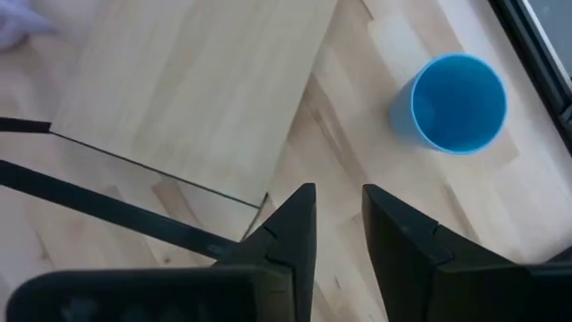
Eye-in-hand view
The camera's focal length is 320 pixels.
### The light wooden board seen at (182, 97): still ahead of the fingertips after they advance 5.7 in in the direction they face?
Yep.

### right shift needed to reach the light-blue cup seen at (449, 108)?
Yep.

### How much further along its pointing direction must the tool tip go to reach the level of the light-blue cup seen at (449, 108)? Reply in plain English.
Along where the gripper points, the separation between its tips and the light-blue cup seen at (449, 108) is 22.1 cm.

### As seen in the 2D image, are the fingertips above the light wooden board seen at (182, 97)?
Nope.

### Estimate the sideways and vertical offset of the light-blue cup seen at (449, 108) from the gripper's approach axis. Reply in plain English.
Aligning the claw with the light-blue cup seen at (449, 108) in the gripper's frame takes 12.3 cm to the right and 2.7 cm down.

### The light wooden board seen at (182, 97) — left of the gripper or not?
Yep.

